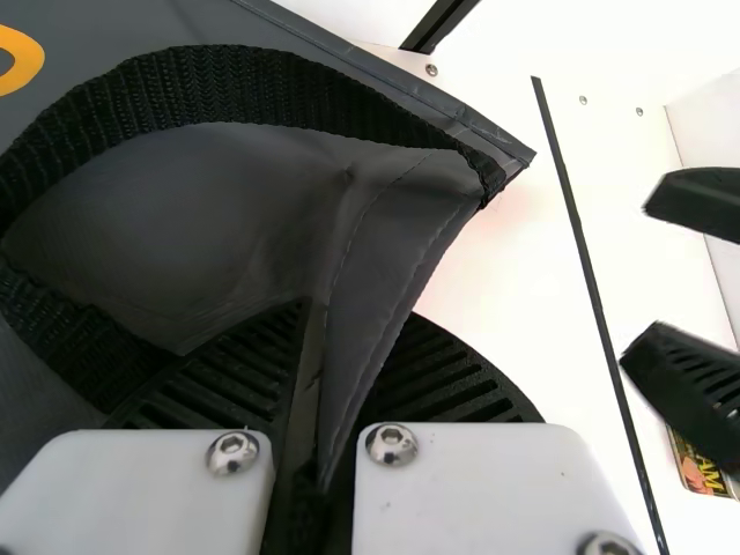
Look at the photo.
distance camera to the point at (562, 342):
18 in.
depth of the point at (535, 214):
19 in.
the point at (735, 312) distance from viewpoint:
25 in.
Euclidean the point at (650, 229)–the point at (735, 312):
8 in.
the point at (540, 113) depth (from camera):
21 in.
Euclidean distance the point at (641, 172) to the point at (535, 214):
10 in.
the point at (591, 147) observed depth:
23 in.
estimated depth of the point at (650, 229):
24 in.
